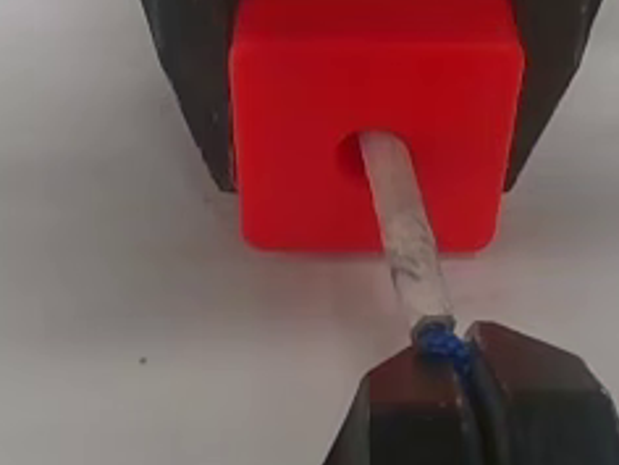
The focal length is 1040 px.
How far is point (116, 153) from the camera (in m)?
0.124
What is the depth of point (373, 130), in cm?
10.1
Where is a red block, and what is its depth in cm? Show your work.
Pixel: (373, 22)
Endpoints: (232, 78), (520, 78)
Span in pixels = 520 - 232 = 288 px
True span: about 2.7 cm
Distance = focal length * true span / span in pixels = 1040 * 2.7 / 288 = 9.8 cm
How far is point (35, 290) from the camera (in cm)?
11.2
